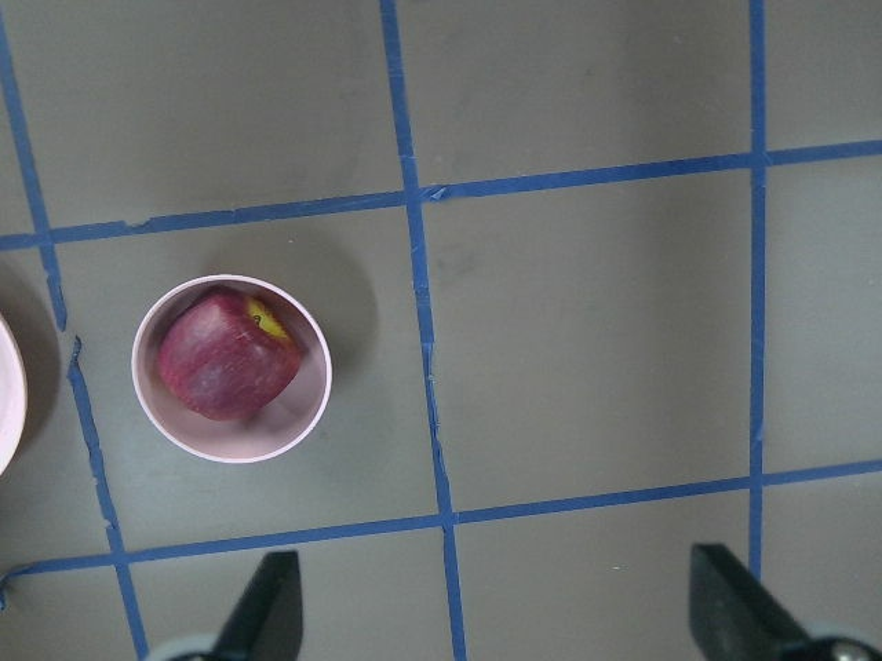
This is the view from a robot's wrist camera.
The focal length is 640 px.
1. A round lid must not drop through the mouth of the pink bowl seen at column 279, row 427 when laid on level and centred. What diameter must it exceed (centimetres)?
11.2 cm.
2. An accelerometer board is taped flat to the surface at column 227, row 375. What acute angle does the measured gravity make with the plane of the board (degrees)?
80 degrees.
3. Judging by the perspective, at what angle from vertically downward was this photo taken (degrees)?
13 degrees.
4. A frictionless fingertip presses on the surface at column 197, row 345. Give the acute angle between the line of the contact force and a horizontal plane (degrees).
66 degrees.
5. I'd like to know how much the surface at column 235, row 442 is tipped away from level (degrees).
57 degrees.
